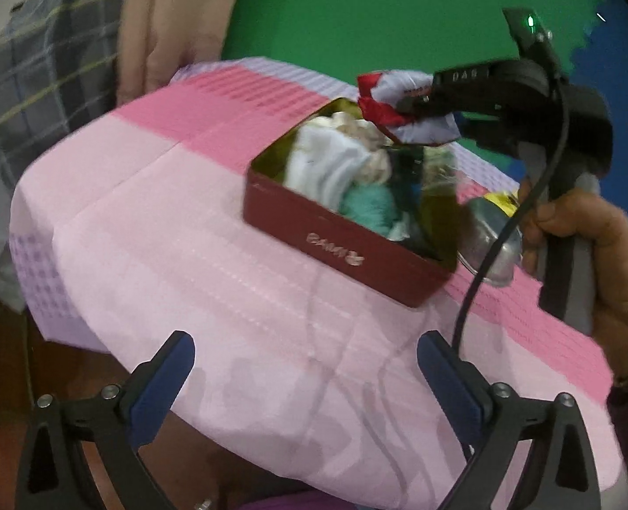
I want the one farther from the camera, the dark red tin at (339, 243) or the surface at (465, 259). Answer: The surface at (465, 259).
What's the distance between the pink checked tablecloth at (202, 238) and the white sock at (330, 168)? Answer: 11.1 cm.
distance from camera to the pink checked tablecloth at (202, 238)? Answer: 19.8 cm.
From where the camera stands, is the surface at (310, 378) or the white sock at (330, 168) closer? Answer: The surface at (310, 378).
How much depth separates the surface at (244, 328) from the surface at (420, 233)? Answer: 2.7 cm.
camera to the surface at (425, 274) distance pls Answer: 18.2 cm.
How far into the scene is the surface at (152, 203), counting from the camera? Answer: 20.4 cm.
